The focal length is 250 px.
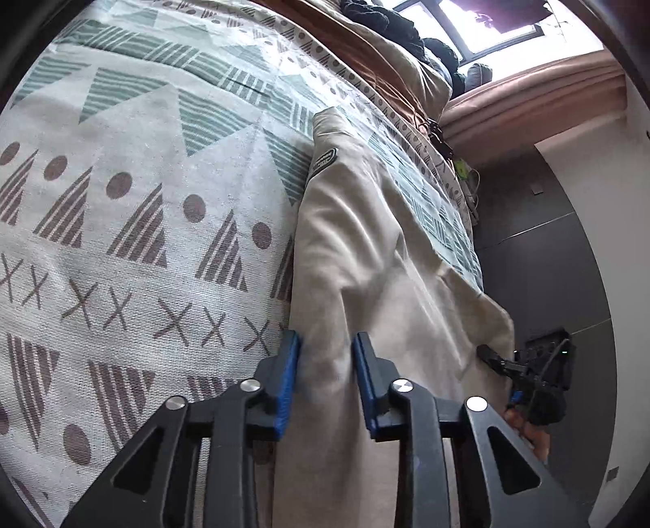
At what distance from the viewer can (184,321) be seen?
0.099m

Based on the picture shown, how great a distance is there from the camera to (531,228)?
115.8cm

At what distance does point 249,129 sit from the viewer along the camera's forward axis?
16.6cm

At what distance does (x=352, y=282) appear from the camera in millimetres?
149

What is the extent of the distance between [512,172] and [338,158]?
1884mm

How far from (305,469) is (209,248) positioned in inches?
4.93

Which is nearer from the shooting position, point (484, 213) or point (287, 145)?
point (287, 145)

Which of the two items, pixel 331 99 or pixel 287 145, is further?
pixel 331 99

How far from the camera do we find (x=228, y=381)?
104 millimetres

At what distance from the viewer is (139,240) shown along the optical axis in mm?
93

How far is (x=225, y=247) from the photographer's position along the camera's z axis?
12.7 cm

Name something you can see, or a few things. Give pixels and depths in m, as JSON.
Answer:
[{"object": "small dark oval label", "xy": [323, 157], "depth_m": 0.181}]

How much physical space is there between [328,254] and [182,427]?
0.116 meters

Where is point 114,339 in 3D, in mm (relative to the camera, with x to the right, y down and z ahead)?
(-84, 26, 73)

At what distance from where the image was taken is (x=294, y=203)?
17.6 cm

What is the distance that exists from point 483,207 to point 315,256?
5.852 ft

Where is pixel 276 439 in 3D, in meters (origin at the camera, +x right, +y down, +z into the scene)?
(-0.015, 0.054, 0.069)

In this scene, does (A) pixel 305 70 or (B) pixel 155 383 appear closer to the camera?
(B) pixel 155 383
